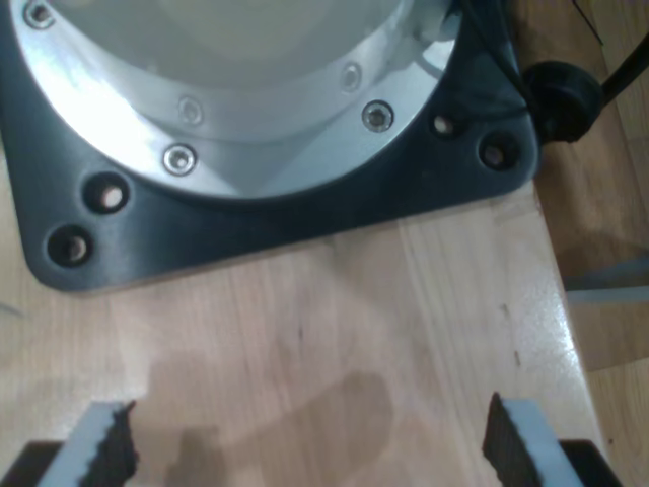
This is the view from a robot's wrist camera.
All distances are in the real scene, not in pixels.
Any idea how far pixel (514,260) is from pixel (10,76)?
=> It comes to 15.3 cm.
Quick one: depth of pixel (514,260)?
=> Maybe 18.6 cm.
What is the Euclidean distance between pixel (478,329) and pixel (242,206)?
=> Straight line: 7.8 cm.
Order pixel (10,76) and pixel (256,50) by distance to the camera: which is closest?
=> Pixel (256,50) is in front.
